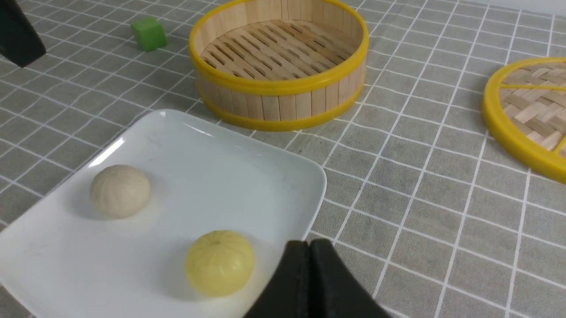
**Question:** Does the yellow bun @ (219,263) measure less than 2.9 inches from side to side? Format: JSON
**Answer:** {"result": true}

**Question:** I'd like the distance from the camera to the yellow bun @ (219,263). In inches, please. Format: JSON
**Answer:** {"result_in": 12.0}

